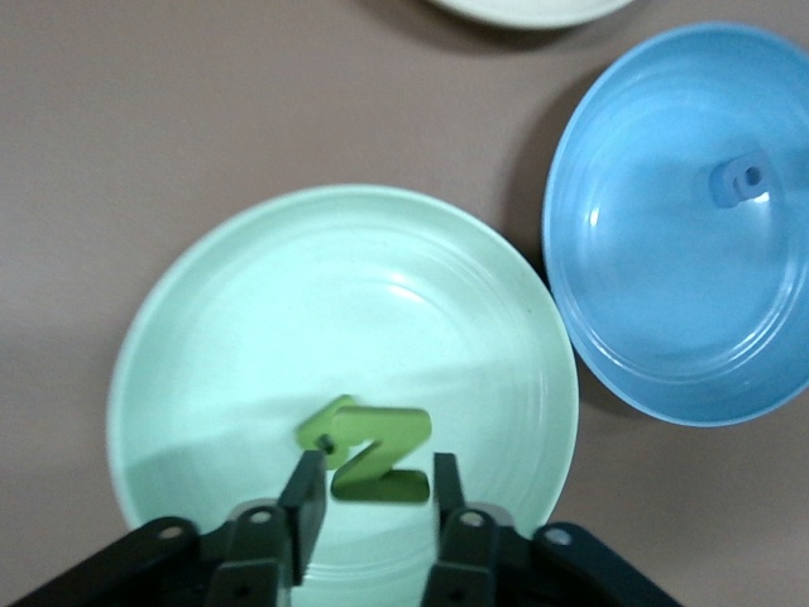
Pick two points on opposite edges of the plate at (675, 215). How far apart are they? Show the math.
Actual span ≈ 18.8 cm
Opposite edges: (675, 29), (675, 421)
Span in pixels = 421 - 29 = 392 px
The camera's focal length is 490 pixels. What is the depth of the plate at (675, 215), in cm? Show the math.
Depth = focal length · actual span / span in pixels = 490 · 18.8 / 392 = 23.5 cm
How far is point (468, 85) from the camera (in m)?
0.243
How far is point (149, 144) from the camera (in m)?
0.214
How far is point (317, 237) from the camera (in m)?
0.212
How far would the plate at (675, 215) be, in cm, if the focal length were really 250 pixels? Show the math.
Depth = focal length · actual span / span in pixels = 250 · 18.8 / 392 = 12.0 cm
